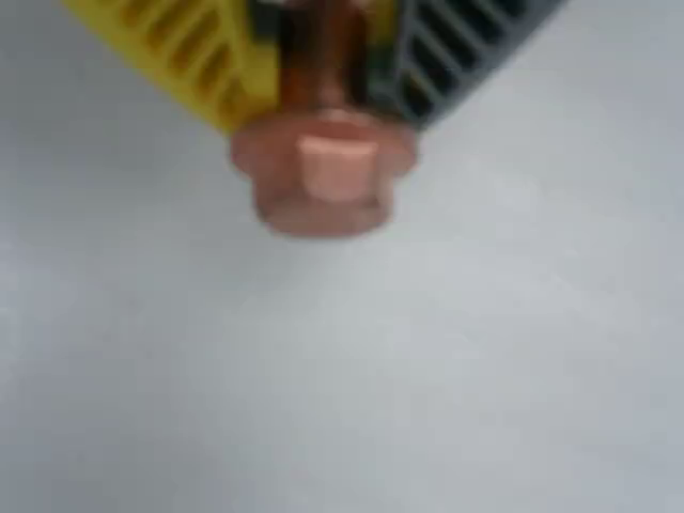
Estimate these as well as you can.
Distance of point [118, 142] from camera < 11 centimeters? (yes/no)

no

Distance of point [35, 290] from camera < 9.5 centimeters? (yes/no)

no

Distance of point [223, 390] from camera < 7 centimeters? (yes/no)

no

Distance of point [506, 426] from camera < 30 centimeters? (yes/no)

yes

